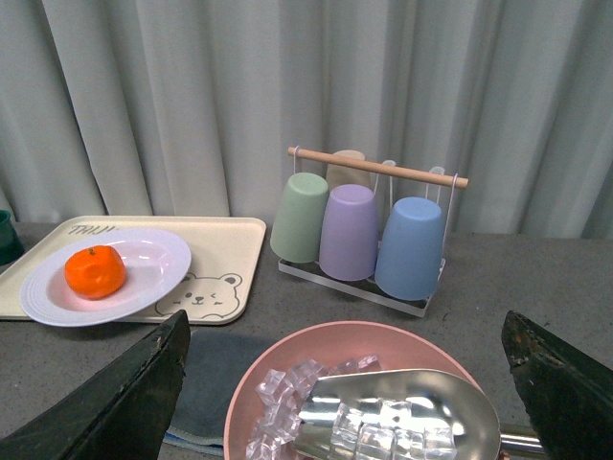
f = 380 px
[request] In the approach direction, what's the distance between the fingertips and the pink bowl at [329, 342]? Tell me briefly.
[reply] Approx. 18.5 cm.
[request] Am I supposed to move up or down in my camera frame to point at the pink bowl? Answer in a sentence.
[reply] Go down.
